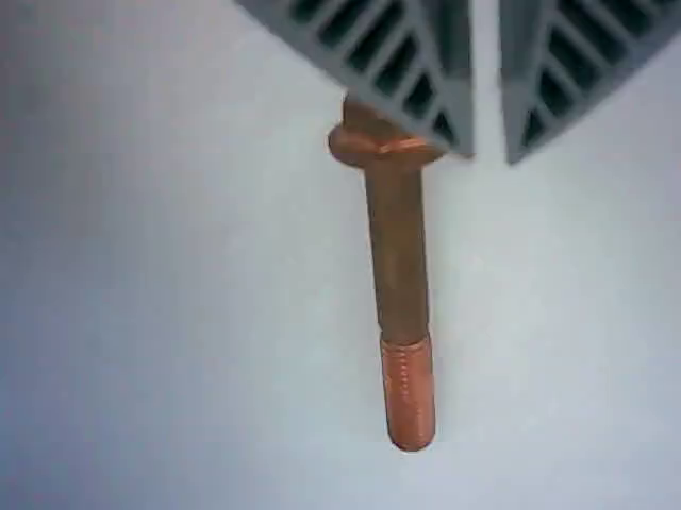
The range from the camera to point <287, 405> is 6.2 inches.
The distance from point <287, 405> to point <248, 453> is 0.7 inches.
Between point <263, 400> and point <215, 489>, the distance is 1.1 inches.
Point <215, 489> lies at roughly 5.8 inches from the camera.
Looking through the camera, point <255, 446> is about 6.0 inches away.
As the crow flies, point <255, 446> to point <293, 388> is 0.8 inches.
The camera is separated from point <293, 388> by 6.3 inches.
